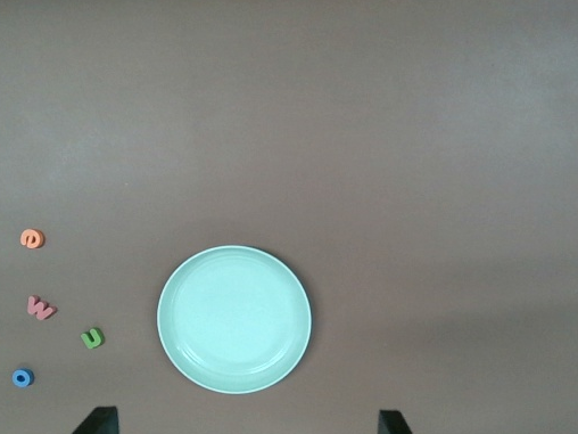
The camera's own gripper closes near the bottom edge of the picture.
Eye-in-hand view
How far away along the pointing direction is the blue plate @ [234, 313] from the gripper fingertips? Give it in m. No need to be exact.

Approx. 0.42 meters

Lateral shift needed to align the end effector with the blue plate @ [234, 313]? Give it in m. No need to be exact.

Left: 0.05 meters

